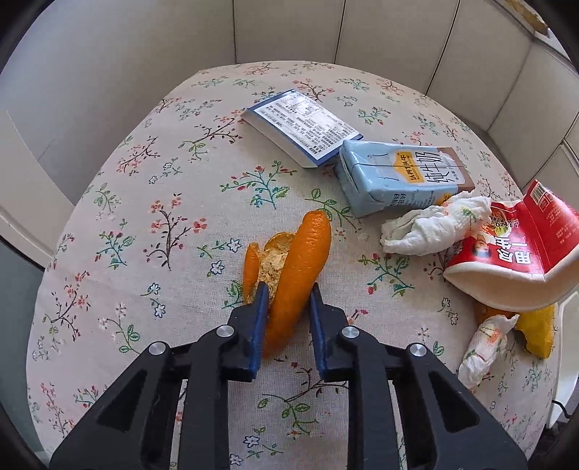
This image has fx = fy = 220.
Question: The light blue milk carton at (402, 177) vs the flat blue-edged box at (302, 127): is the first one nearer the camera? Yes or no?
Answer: yes

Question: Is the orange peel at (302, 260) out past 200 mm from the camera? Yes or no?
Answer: no

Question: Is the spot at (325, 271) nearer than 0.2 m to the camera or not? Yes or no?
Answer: yes

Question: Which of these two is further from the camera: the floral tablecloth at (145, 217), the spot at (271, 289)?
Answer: The floral tablecloth at (145, 217), by depth.

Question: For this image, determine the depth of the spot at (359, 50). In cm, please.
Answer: It's about 58.3 cm away.

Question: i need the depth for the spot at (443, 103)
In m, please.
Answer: I'd estimate 0.660 m.

